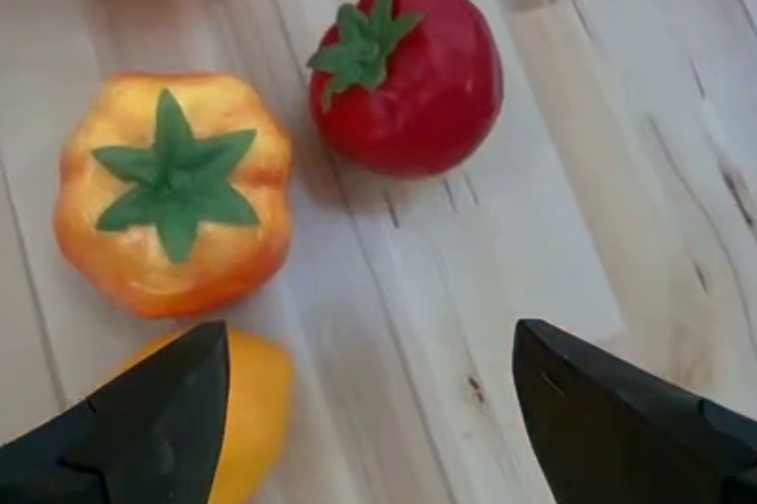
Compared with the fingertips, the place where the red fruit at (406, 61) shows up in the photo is higher.
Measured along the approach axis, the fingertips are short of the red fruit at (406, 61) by 4.3 inches.
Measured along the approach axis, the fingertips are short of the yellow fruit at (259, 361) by 3.0 inches.
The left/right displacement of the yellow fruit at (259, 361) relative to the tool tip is 1.2 inches to the left.
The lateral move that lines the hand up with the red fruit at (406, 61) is 0.7 inches to the right.
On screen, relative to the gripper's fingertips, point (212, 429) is lower.
